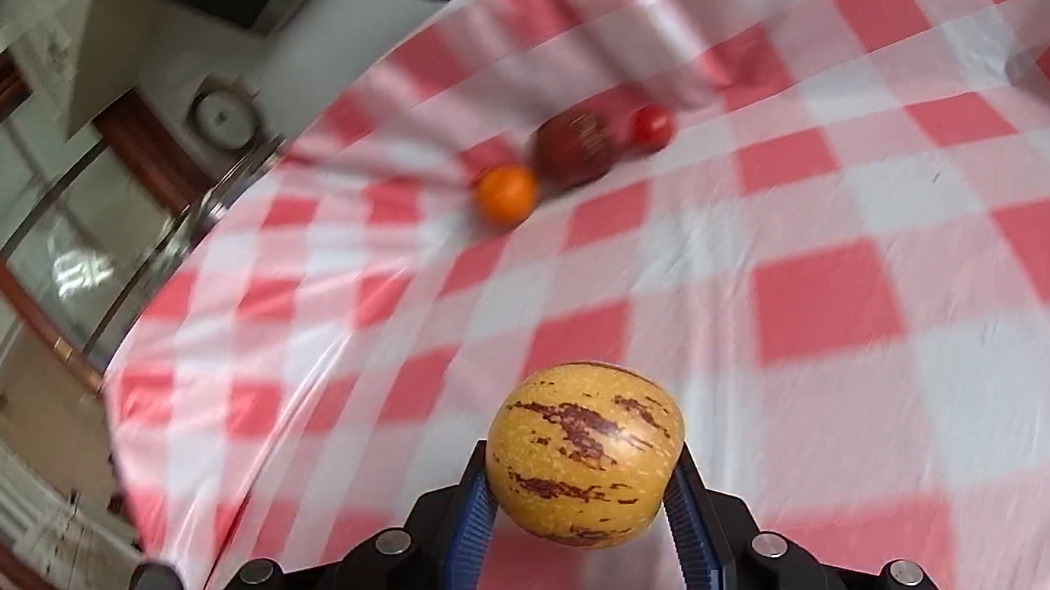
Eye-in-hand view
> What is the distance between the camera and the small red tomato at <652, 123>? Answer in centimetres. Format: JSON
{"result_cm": 29.8}
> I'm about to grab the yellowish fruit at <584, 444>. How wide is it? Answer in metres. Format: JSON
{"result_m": 0.040}
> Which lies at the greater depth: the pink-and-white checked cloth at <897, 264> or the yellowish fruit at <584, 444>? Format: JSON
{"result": "pink-and-white checked cloth"}
